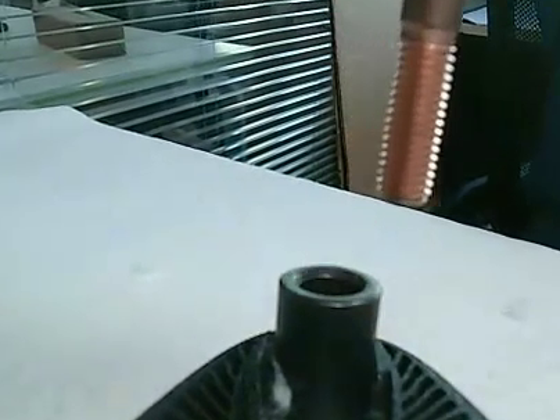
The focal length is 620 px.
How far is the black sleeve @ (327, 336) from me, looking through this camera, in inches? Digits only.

4.7

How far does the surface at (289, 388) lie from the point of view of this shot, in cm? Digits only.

12.4

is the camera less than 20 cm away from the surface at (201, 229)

No

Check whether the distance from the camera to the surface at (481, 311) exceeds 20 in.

No

